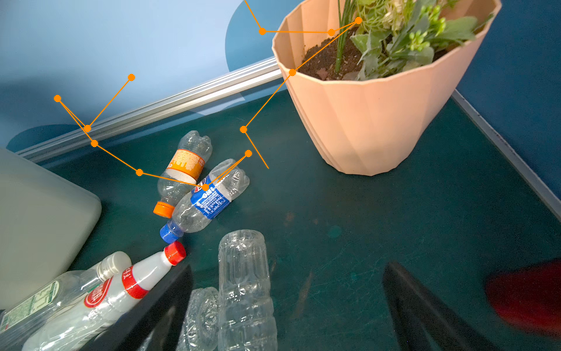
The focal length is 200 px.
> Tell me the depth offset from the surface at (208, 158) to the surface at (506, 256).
About -7.8 in.
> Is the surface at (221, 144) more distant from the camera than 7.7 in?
yes
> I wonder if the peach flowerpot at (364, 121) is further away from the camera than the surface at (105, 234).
no
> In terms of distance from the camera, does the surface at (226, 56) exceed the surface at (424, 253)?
yes
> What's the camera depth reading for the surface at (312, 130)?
Roughly 9.6 in from the viewpoint.
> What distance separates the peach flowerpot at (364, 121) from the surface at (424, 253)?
approx 6.7 in
